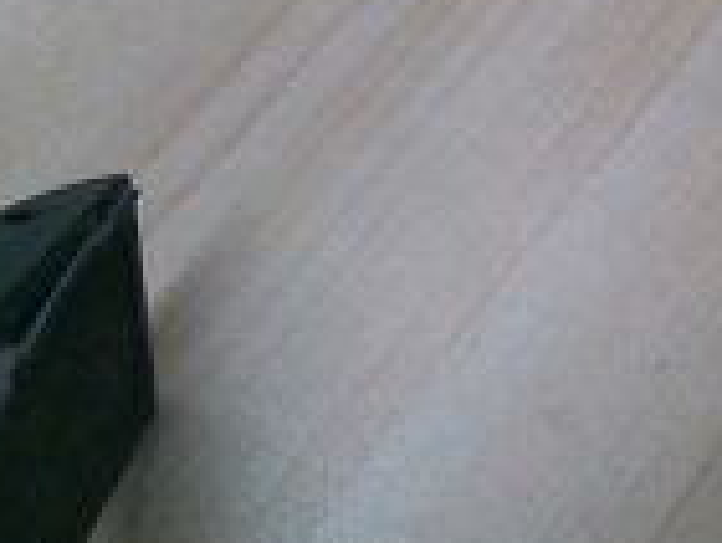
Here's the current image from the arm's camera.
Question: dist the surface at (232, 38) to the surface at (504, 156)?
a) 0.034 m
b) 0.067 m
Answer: a

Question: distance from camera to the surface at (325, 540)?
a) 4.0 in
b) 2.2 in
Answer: a

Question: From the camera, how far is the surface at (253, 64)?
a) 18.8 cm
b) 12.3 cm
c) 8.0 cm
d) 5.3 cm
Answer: b

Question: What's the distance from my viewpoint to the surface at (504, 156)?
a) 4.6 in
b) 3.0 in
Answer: a

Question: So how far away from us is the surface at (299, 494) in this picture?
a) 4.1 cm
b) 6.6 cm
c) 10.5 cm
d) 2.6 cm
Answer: c

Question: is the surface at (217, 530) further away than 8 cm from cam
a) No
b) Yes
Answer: b

